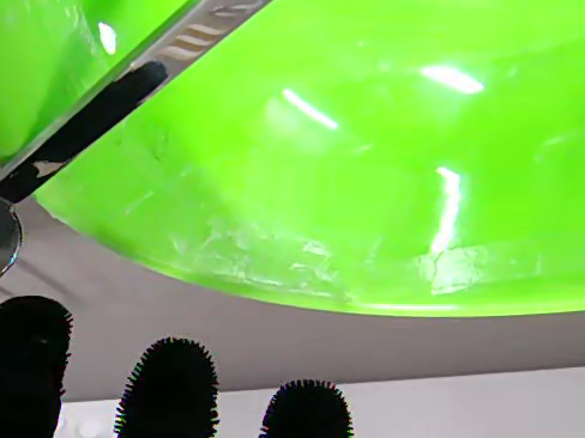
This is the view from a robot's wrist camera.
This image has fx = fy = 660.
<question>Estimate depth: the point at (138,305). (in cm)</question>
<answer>approximately 31.4 centimeters</answer>
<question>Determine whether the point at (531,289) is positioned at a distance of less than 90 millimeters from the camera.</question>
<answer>no</answer>
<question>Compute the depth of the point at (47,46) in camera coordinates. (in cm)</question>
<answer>approximately 10.9 centimeters</answer>
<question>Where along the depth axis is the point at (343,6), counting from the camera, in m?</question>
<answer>approximately 0.149 meters</answer>
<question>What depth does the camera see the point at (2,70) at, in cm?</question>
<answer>approximately 10.2 centimeters</answer>
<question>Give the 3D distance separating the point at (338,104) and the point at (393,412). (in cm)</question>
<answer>approximately 30.8 centimeters</answer>
